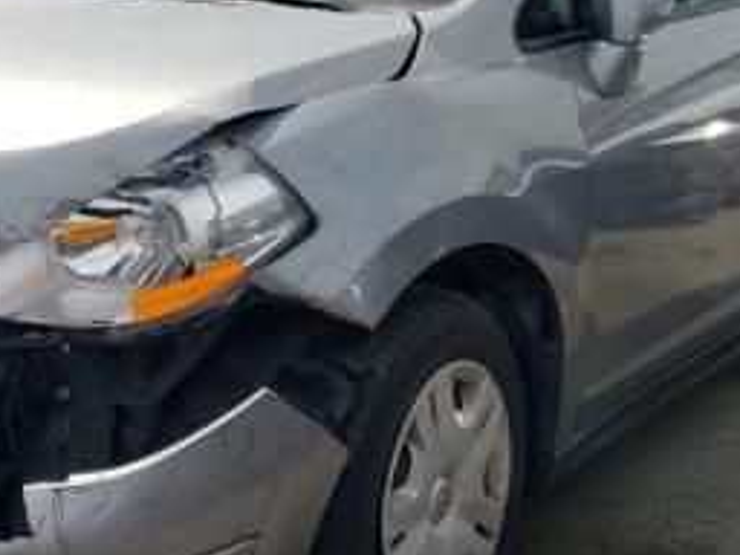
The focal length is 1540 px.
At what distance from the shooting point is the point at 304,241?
92.0 inches

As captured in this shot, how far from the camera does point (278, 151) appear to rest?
2.36 meters

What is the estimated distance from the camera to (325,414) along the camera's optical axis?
2361 millimetres

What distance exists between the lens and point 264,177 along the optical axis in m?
2.34

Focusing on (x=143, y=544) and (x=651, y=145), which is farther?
(x=651, y=145)

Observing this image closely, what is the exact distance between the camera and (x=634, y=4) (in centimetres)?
302

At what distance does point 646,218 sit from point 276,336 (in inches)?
47.9

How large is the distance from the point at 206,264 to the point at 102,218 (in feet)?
0.55

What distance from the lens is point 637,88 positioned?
10.7ft

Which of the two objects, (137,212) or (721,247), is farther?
(721,247)

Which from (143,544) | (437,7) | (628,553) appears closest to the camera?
(143,544)

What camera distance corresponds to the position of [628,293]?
3.29 m

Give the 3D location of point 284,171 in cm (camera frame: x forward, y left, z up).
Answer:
(235, 13, 16)

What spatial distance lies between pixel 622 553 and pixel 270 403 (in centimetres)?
148

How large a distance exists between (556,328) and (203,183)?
980mm

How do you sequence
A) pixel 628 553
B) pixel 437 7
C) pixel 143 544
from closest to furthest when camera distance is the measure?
pixel 143 544 < pixel 437 7 < pixel 628 553

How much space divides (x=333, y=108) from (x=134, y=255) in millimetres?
462

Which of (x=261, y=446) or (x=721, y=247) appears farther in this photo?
(x=721, y=247)

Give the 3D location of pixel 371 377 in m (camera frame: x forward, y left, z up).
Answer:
(2.45, 0.00, -0.15)

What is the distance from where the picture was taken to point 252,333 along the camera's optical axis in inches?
92.0

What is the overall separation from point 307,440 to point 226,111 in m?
0.51

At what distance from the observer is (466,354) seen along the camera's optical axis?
2700 millimetres

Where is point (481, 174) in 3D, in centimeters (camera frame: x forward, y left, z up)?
(271, -19, 18)
